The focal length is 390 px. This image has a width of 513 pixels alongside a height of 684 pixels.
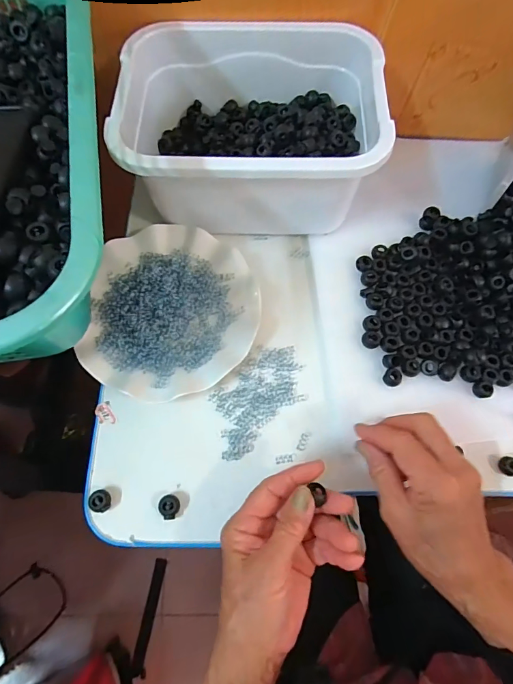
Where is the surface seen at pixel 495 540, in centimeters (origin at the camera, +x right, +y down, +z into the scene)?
(59.5, 49.3, 97.5)

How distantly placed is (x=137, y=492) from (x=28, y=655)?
0.83 meters

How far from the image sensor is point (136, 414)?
0.37 m

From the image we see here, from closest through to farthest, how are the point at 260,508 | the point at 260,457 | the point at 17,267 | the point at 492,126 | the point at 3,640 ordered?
the point at 17,267, the point at 260,508, the point at 260,457, the point at 492,126, the point at 3,640

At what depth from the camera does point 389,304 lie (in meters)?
0.41

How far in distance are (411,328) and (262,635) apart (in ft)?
0.96

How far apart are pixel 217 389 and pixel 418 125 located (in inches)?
17.33

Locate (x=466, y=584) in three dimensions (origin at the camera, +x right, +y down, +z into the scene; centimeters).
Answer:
(14.2, 16.4, 26.5)

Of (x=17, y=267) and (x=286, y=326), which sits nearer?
(x=17, y=267)

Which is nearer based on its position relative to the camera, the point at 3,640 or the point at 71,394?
the point at 71,394

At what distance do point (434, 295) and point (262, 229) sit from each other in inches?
7.83

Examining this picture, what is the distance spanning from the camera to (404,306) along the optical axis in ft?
1.33

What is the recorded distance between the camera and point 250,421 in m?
0.37

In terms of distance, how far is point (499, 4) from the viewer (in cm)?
39.3

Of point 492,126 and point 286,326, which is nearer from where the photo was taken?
point 286,326

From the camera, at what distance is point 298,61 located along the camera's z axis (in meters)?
0.42

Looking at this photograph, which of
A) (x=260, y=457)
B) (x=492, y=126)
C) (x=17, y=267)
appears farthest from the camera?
(x=492, y=126)

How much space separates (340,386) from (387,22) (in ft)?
1.22

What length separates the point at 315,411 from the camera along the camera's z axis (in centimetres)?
37.9

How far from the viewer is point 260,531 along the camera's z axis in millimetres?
292

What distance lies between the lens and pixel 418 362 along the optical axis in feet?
1.26

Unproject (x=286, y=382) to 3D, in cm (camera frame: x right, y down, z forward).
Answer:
(2.9, 4.0, 38.8)

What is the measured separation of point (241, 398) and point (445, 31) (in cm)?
43.6
